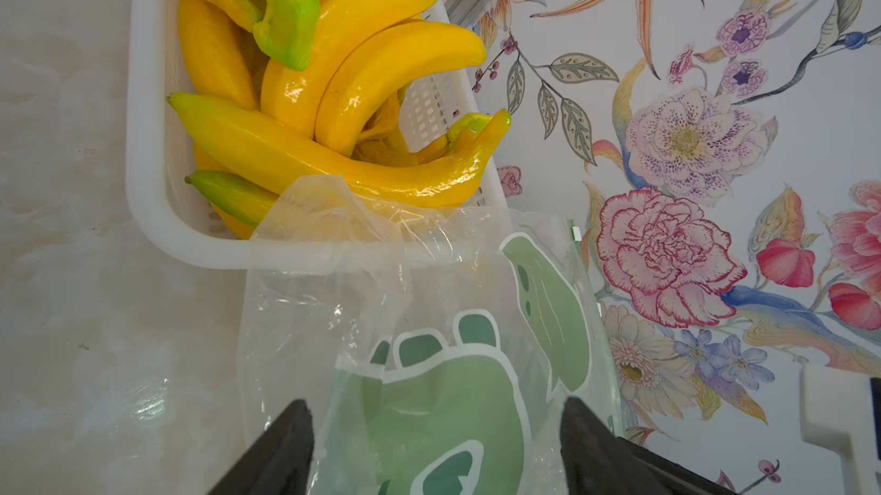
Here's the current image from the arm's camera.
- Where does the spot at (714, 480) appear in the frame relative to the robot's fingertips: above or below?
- below
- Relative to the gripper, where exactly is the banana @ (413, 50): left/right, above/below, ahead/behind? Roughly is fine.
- 18 mm left / 71 mm up / 213 mm forward
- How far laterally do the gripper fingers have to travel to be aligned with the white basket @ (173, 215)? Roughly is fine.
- 119 mm left
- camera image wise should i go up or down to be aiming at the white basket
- up
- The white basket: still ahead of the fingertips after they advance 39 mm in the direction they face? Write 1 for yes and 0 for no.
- 1
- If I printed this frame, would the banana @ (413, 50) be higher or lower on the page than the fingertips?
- higher
